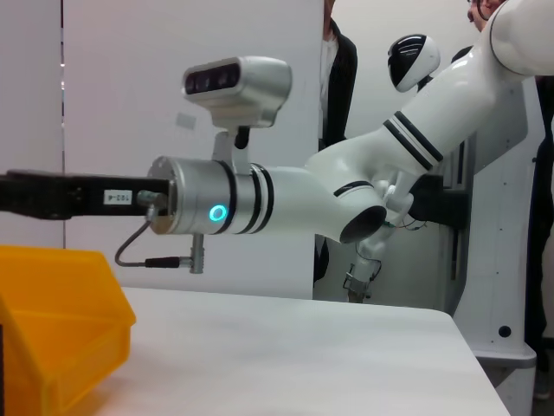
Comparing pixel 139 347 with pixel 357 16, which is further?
pixel 357 16

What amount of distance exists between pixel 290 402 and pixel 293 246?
35.5 centimetres

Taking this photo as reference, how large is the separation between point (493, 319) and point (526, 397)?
281 mm

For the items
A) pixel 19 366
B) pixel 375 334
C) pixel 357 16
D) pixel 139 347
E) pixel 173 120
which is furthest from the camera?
pixel 357 16

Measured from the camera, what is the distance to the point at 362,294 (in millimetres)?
1871

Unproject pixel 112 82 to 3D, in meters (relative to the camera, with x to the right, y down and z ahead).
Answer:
(-0.240, -0.192, 0.799)

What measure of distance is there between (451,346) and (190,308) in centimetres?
33.8

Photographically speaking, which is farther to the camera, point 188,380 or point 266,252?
point 266,252

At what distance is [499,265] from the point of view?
67.72 inches

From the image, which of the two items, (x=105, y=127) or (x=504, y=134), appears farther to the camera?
(x=504, y=134)

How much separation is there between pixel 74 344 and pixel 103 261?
0.076 m

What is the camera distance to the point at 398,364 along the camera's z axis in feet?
1.819

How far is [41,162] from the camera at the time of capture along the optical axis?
0.775 m

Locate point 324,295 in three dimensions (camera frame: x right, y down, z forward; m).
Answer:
(0.238, 0.390, 2.401)

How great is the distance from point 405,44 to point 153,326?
147.9 cm

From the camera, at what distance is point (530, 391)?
68.75 inches

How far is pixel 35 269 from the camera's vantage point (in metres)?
0.488

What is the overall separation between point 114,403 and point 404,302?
2027 mm

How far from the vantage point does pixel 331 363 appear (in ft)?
1.800

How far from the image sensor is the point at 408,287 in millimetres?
2324

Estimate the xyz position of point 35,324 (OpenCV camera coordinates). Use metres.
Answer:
(-0.215, 0.104, 0.485)

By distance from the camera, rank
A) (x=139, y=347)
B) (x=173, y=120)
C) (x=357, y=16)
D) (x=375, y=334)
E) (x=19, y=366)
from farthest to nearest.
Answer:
1. (x=357, y=16)
2. (x=173, y=120)
3. (x=375, y=334)
4. (x=139, y=347)
5. (x=19, y=366)

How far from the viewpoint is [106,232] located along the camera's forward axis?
82.9 cm
